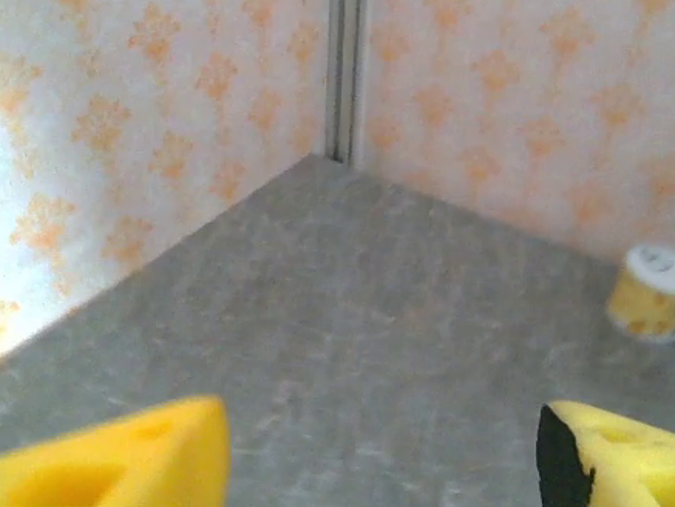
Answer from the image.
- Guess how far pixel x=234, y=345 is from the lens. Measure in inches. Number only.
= 21.8
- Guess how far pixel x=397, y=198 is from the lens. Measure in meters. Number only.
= 0.752
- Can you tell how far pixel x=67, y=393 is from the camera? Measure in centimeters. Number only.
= 50.7
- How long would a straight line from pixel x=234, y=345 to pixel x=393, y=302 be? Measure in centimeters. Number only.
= 15.9
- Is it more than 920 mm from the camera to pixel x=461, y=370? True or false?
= false
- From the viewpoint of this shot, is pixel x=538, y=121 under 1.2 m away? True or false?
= true
